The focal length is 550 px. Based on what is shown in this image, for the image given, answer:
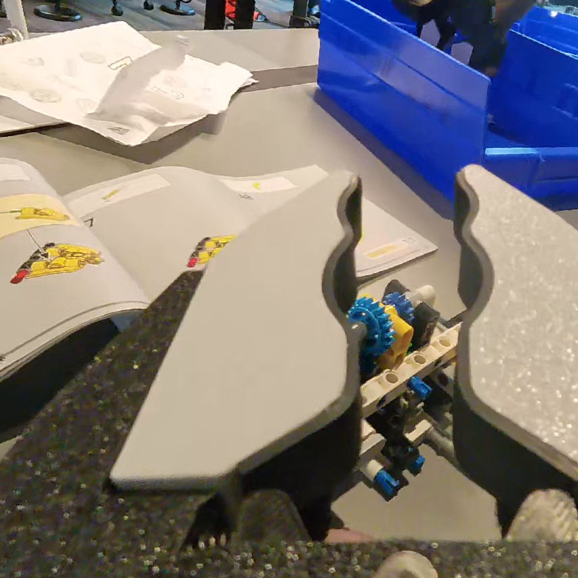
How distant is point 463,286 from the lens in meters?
0.105

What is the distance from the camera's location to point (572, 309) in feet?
0.256

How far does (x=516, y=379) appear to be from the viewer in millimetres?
71

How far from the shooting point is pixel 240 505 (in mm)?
70

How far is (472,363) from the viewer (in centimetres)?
7.5

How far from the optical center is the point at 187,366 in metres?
0.084

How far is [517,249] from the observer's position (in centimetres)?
9.1

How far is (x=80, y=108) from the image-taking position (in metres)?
0.415
